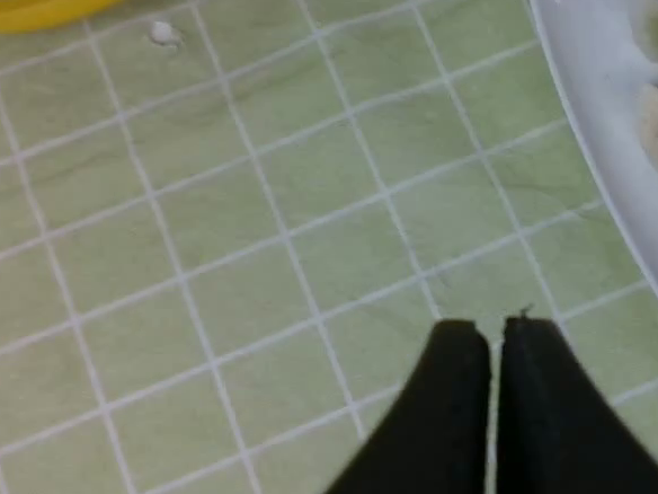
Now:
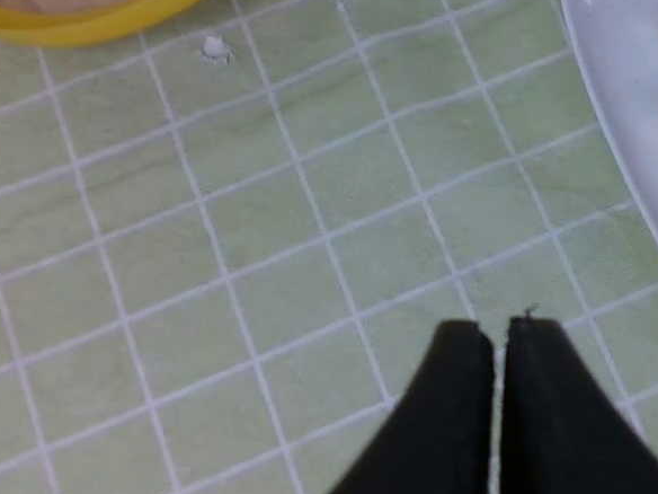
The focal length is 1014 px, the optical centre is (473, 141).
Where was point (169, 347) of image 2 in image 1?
[121, 351]
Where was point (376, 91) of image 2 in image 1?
[336, 82]
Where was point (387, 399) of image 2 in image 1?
[352, 403]
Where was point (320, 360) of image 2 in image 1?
[279, 363]
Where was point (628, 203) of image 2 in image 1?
[597, 203]
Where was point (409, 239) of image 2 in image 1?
[371, 238]
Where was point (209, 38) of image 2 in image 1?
[157, 23]
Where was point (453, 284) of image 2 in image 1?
[418, 285]
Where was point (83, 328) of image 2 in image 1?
[30, 331]
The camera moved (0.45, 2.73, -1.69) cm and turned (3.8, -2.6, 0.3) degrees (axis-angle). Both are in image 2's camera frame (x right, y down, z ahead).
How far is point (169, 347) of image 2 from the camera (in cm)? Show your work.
In image 1: (121, 351)
Lens distortion: small
Corrected for the turn = (121, 351) rotated by (-3.8, 2.6, -0.3) degrees = (168, 420)
Disparity in y = 420 - 347 = 73 px
Pixels from centre = 420 - 141 = 279 px
Depth = (focal length * move down - pixels from centre * move ahead) / disparity = (1014 * 2.73 - 279 * (-1.69)) / 73 = (2768.22 - (-471.51)) / 73 = 3239.73 / 73 = 44.4 cm
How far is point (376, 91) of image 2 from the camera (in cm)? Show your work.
In image 1: (336, 82)
Lens distortion: small
Corrected for the turn = (336, 82) rotated by (-3.8, 2.6, -0.3) degrees = (383, 150)
Disparity in y = 150 - 91 = 59 px
Pixels from centre = 150 - 141 = 9 px
Depth = (focal length * move down - pixels from centre * move ahead) / disparity = (1014 * 2.73 - 9 * (-1.69)) / 59 = (2768.22 - (-15.21)) / 59 = 2783.43 / 59 = 47.2 cm
